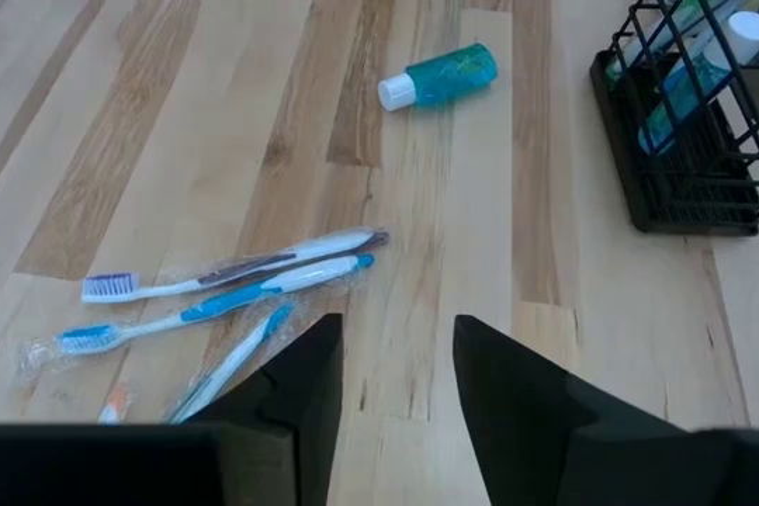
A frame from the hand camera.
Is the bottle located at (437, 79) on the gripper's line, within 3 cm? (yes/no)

no

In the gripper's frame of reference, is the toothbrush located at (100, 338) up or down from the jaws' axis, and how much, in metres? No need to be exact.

Down by 0.08 m.

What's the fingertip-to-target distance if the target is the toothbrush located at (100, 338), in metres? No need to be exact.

About 0.21 m.

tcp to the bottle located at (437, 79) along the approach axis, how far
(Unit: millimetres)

Roughly 263 mm.

